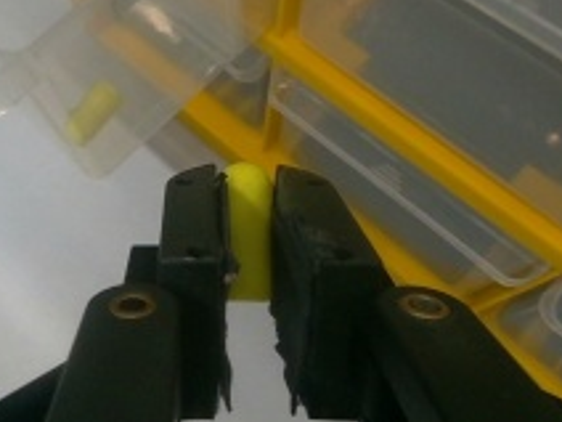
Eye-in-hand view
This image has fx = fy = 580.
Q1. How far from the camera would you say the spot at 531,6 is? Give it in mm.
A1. The camera is 127 mm from the spot at 531,6.

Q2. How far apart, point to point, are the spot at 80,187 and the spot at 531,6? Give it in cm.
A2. The distance is about 24.6 cm.

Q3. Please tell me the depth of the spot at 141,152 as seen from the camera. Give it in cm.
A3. 31.9 cm or so.

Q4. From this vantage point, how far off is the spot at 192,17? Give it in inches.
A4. Close to 6.2 in.

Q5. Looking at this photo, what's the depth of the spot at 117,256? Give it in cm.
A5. That's 29.8 cm.

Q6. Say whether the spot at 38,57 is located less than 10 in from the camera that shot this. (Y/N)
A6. Y

